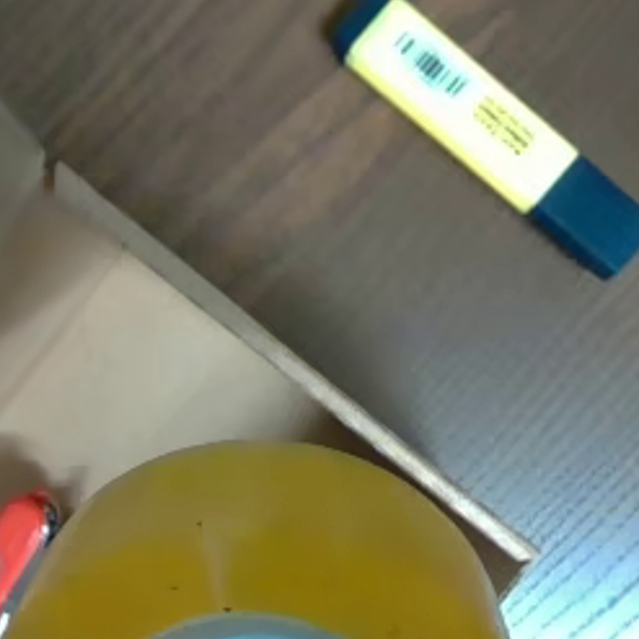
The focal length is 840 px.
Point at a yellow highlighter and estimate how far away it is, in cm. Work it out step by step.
Pixel: (391, 45)
Endpoints: (347, 9), (635, 253)
Span in the image = √((635 − 347)² + (253 − 9)²) = 377 px
Physical span ≈ 11.6 cm
Depth = focal length × physical span ÷ span in the image = 840 × 11.6 ÷ 377 = 25.8 cm
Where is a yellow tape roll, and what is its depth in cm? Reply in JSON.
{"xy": [254, 547], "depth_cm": 7.5}
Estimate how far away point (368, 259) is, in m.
0.272
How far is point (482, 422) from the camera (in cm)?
27.4
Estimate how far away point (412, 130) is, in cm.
27.0
